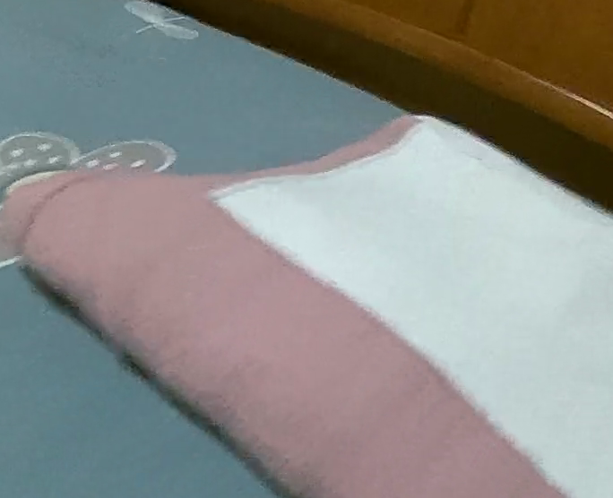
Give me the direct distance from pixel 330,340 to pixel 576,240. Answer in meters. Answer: Roughly 0.155 m in a straight line.
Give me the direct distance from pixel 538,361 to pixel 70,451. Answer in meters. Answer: Roughly 0.177 m in a straight line.
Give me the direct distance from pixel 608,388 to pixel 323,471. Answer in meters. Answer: Roughly 0.123 m in a straight line.
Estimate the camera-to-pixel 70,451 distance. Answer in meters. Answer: It's about 0.221 m away.
